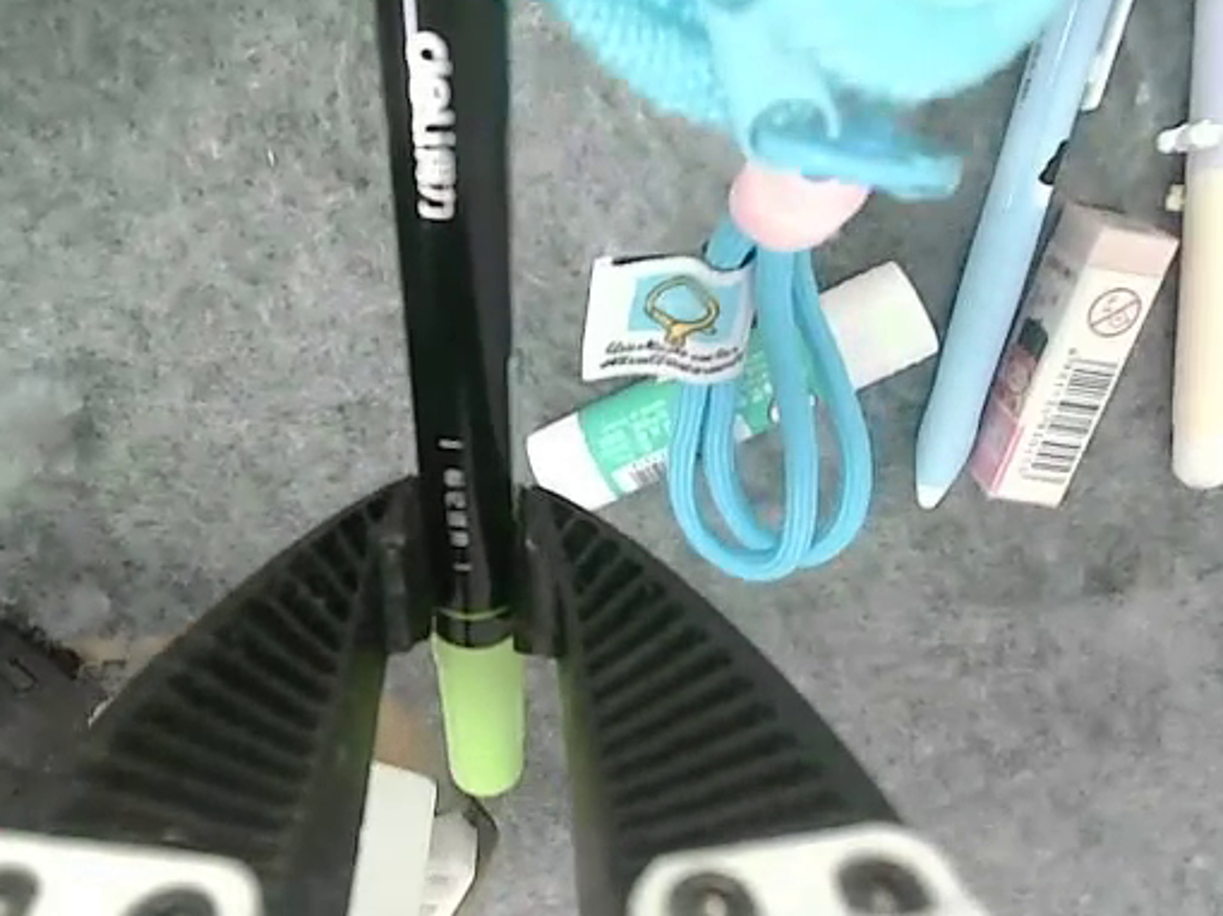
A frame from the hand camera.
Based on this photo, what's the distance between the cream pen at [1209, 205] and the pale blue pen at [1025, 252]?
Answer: Looks like 3.4 centimetres.
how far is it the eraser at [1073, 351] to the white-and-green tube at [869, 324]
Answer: Best guess: 4.1 centimetres.
